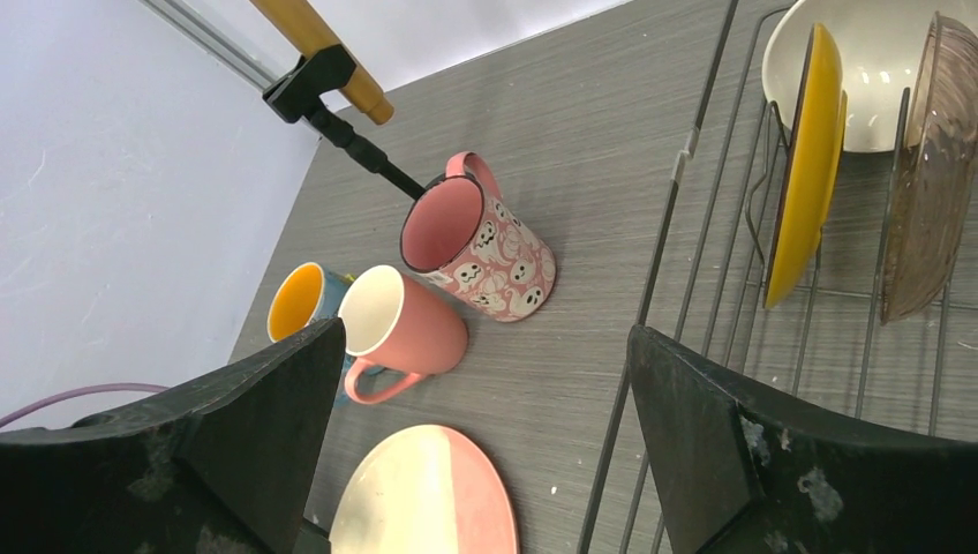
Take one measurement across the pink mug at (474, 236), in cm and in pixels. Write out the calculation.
True size ≈ 13.8 cm
Edge pixels: (423, 195), (548, 295)
Size in the image = √((548 − 423)² + (295 − 195)²) = 160 px
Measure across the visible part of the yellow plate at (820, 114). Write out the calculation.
True size ≈ 11.9 cm
Edge pixels: (789, 292), (834, 41)
Size in the image = √((834 − 789)² + (292 − 41)²) = 255 px
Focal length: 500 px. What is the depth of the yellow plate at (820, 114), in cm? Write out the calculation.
Depth = focal length × true size / size in the image = 500 × 11.9 / 255 = 23.3 cm
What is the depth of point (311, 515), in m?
0.510
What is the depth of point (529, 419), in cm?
40.9
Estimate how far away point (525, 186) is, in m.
0.525
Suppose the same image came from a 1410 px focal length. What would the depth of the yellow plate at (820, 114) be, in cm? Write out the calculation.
Depth = focal length × true size / size in the image = 1410 × 11.9 / 255 = 65.8 cm
